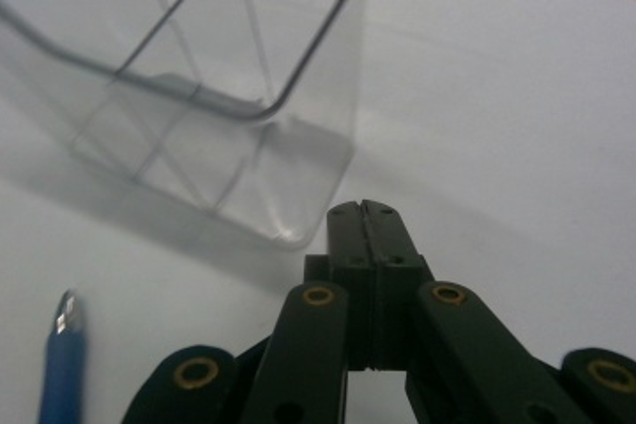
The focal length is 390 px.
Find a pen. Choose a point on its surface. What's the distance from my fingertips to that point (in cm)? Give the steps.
Where the fingertips would meet: pixel (354, 233), depth ≈ 11.2 cm
Pen: pixel (66, 348), depth ≈ 13.9 cm
Forward = object depth − fingertip depth = 13.9 − 11.2 = 2.7 cm
Right of the fingertips ≈ -10.3 cm
Down from the fingertips ≈ 4.4 cm
Straight-line distance = √(forward² + right² + down²) = √(2.7² + (-10.3)² + 4.4²) = 11.5 cm
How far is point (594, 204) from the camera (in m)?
0.158
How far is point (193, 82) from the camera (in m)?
0.196
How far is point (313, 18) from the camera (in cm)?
21.2
